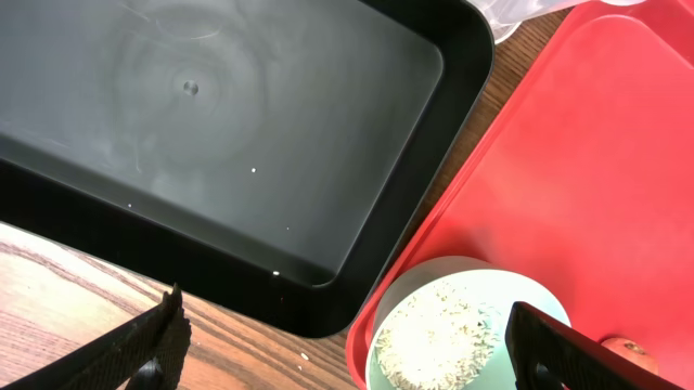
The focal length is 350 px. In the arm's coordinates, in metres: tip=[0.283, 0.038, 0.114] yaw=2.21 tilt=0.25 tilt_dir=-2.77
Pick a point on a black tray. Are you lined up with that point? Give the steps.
Black tray: pixel (230, 129)
Where the gripper would land: (332, 208)
Error right in the image ~ -0.059 m
Error up in the image ~ 0.046 m
Image right, in the arm's axes = (cos(yaw), sin(yaw)) = (cos(2.21), sin(2.21)) = (-0.597, 0.803)
Image up, in the arm's axes = (-sin(yaw), cos(yaw)) = (-0.803, -0.597)
Move = error right * image right + error up * image up = -0.059 * (-0.597, 0.803) + 0.046 * (-0.803, -0.597) = (-0.002, -0.075) m
Target = tip + move = (0.283, 0.038) + (-0.002, -0.075) = (0.281, -0.037) m
Distance to move = sqrt((-0.002)**2 + (-0.075)**2) = 0.075 m
Lined up (within 0.02 m)? 0.075 >= 0.02, so no
